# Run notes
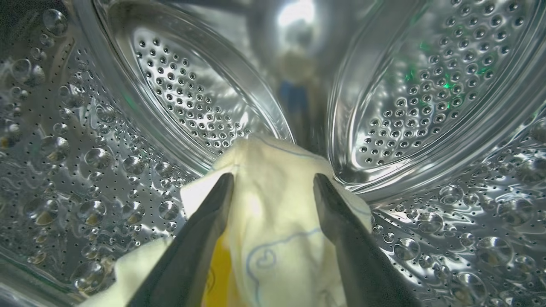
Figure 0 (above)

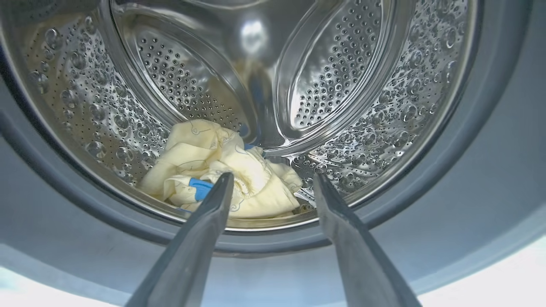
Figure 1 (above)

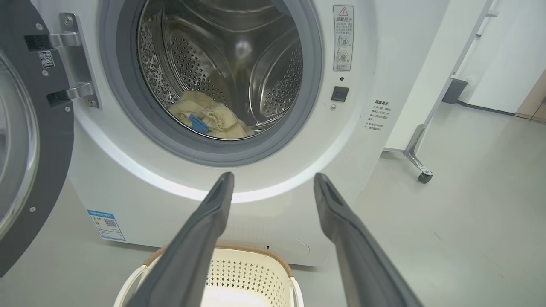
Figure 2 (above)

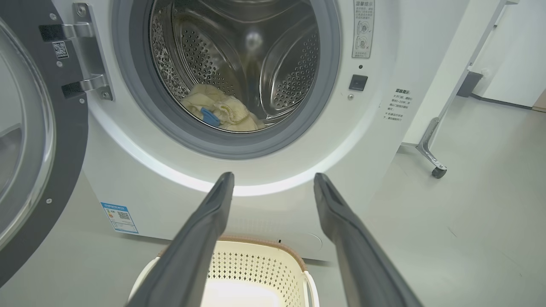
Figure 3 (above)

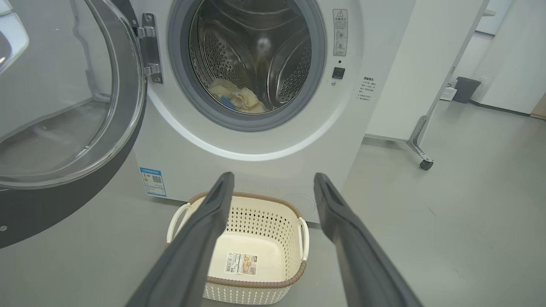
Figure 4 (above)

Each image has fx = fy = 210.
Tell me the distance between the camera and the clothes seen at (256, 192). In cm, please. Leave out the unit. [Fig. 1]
28
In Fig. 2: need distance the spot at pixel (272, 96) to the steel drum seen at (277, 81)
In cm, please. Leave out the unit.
5
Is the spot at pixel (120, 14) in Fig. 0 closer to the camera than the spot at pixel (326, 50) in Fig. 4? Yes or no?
Yes
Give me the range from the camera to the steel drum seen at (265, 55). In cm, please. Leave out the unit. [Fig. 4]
76
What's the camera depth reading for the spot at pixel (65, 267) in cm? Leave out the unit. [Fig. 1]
13
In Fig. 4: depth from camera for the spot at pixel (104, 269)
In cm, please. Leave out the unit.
48
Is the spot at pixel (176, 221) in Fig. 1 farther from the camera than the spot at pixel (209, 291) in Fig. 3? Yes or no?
No
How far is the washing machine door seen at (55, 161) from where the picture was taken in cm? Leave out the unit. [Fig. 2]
29
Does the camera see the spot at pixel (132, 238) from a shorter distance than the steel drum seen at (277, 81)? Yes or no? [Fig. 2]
Yes
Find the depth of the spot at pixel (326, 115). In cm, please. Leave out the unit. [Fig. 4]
48
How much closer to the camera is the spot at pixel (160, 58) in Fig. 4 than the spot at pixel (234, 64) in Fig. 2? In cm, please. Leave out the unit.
19
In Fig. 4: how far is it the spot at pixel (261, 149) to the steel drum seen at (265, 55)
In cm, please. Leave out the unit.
40
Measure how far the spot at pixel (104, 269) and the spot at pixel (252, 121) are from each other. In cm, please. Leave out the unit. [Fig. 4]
50
